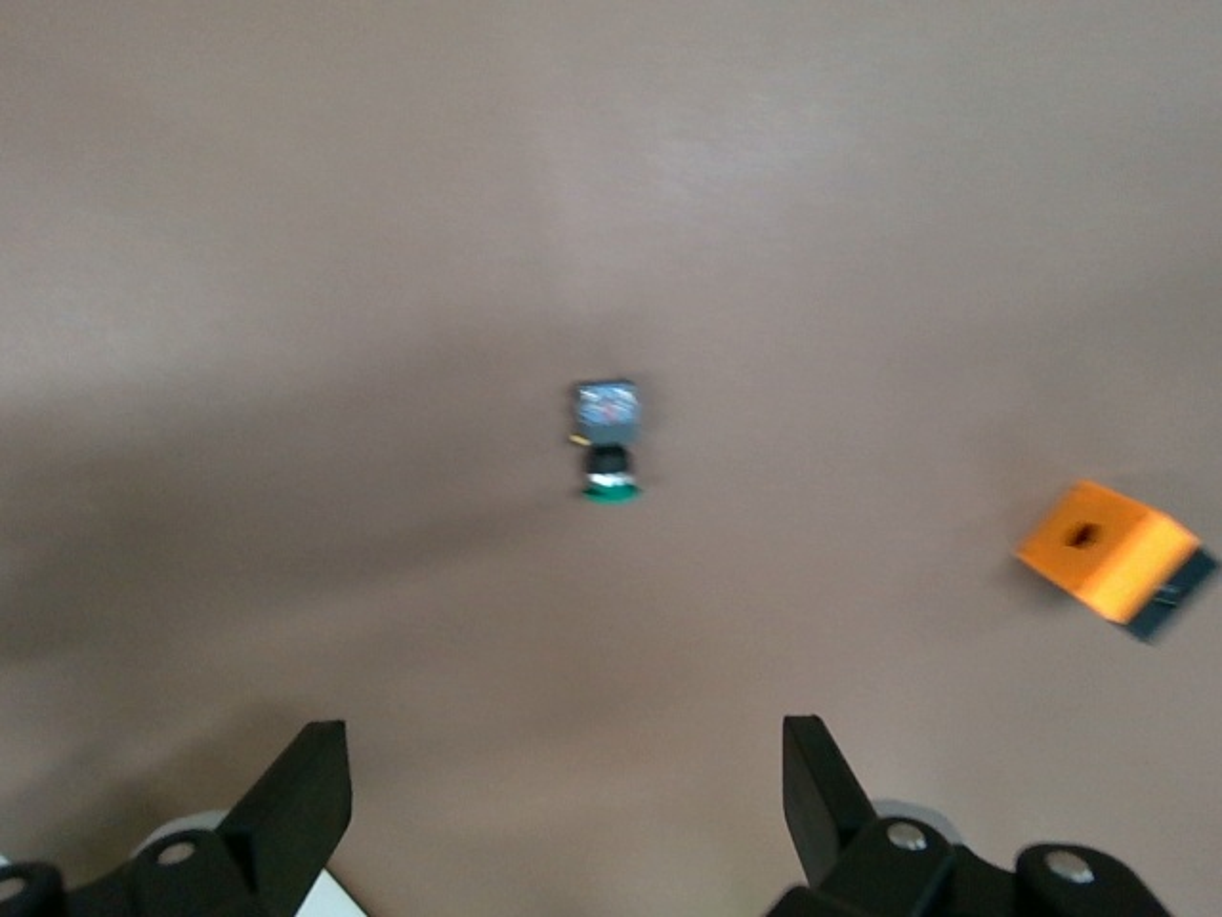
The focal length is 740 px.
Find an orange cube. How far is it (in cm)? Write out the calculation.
Pixel: (1112, 554)
Edge pixels: (1085, 605), (1151, 509)
Size in pixels = √((1151 - 1085)² + (605 - 509)²) = 116 px
Real size ≈ 7.3 cm
Distance = focal length · real size / size in pixels = 740 · 7.3 / 116 = 46.6 cm
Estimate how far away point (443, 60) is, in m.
0.43
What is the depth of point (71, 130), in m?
0.43
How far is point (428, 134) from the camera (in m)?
0.45
